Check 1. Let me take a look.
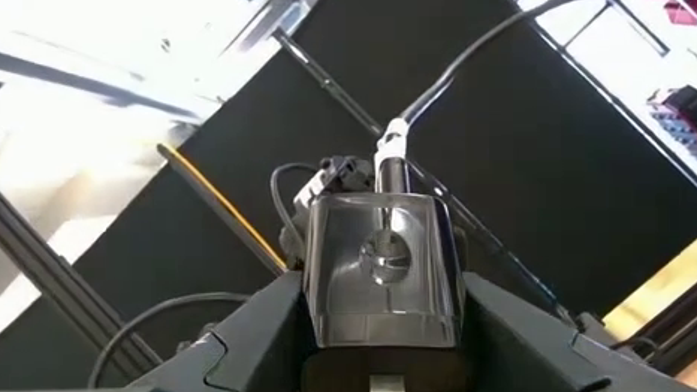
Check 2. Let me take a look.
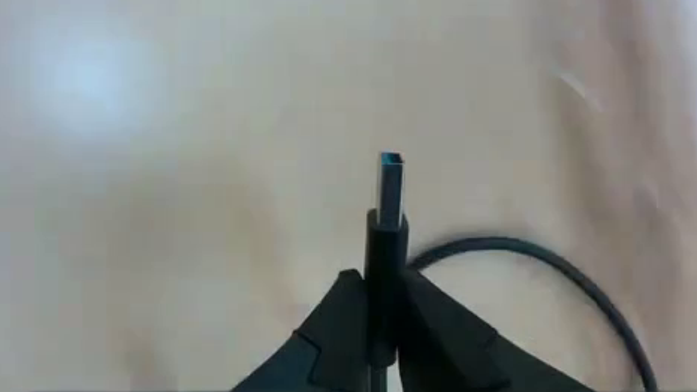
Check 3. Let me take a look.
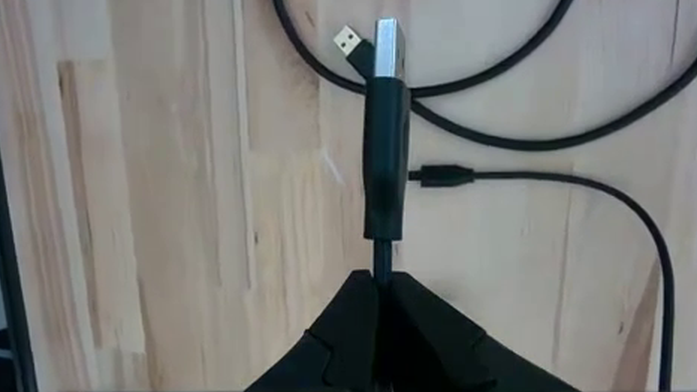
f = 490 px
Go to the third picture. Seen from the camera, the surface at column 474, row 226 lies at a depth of 28 cm.
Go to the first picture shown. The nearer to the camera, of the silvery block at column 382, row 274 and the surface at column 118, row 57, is the silvery block at column 382, row 274.
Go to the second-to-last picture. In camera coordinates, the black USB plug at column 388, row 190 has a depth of 10 cm.
